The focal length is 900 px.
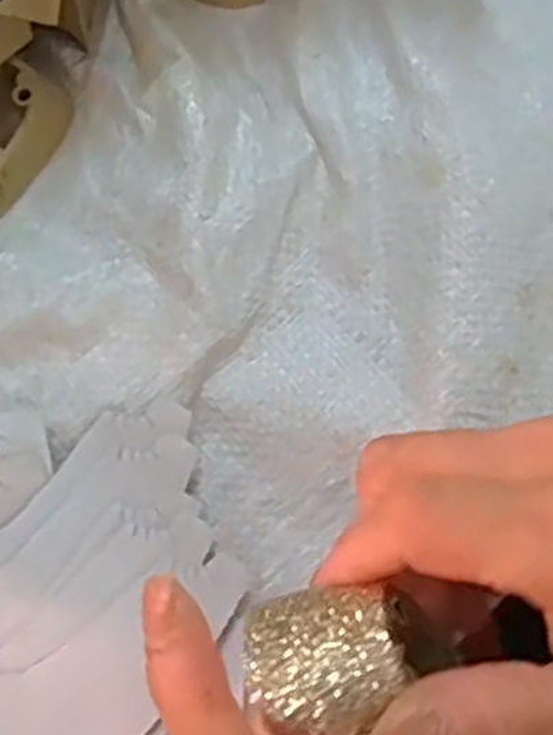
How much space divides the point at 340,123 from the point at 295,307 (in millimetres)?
65

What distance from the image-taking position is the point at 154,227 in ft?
0.949

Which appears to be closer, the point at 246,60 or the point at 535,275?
the point at 535,275

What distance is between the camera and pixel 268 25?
32.3 centimetres

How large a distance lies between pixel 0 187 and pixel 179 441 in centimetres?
10.7

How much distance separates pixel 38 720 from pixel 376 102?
0.730ft

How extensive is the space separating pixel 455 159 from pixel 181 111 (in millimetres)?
91

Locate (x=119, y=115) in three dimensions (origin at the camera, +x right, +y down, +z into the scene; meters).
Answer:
(-0.054, -0.087, 0.311)

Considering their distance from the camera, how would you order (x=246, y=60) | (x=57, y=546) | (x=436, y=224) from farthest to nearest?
1. (x=246, y=60)
2. (x=436, y=224)
3. (x=57, y=546)

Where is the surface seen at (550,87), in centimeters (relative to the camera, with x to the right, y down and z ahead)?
(9.5, -9.7, 31.3)

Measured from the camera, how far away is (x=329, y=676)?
17.8cm

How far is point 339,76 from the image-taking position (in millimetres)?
312

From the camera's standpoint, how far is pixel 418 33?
0.312 meters

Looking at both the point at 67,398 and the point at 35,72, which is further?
the point at 35,72

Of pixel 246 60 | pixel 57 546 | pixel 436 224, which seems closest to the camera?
pixel 57 546

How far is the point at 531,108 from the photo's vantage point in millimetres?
308

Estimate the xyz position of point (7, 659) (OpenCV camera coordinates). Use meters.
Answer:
(-0.076, 0.082, 0.253)

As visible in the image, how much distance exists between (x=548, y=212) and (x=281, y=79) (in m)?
0.103

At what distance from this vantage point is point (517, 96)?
1.015 feet

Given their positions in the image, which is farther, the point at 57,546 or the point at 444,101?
the point at 444,101

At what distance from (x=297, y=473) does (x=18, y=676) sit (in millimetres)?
100

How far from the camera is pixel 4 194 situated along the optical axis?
0.989 feet

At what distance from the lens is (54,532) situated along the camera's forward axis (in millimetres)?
262
